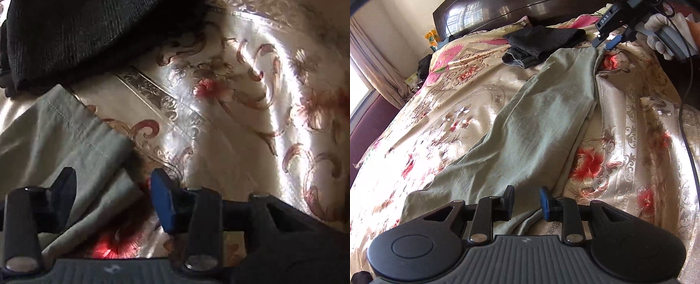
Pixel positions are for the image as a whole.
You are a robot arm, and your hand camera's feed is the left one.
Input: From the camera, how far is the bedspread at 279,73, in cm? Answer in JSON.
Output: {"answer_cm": 17.9}
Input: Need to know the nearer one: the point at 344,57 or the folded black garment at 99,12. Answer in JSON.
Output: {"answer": "point at 344,57"}
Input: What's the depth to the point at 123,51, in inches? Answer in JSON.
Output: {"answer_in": 10.5}
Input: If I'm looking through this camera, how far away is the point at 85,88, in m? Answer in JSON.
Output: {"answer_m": 0.266}
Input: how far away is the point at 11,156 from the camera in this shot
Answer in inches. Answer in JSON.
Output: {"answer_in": 8.4}
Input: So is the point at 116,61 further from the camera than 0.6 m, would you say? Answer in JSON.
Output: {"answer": false}
